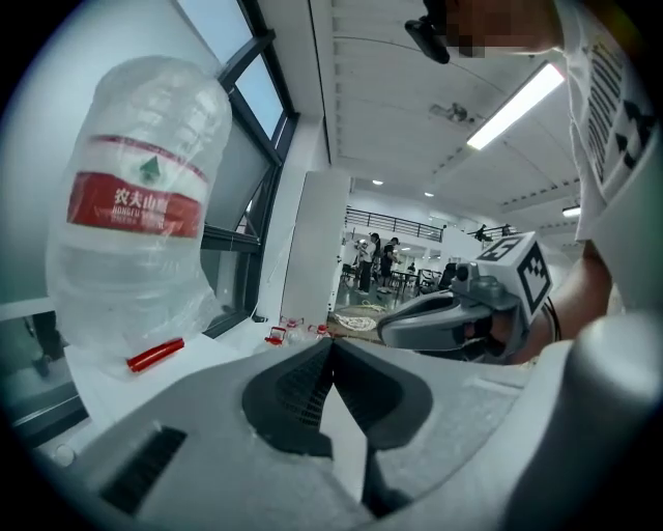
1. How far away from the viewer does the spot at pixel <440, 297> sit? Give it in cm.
16.4 cm
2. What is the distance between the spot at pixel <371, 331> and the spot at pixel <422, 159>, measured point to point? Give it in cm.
265.6 cm
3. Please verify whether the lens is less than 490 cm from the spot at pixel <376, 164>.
yes
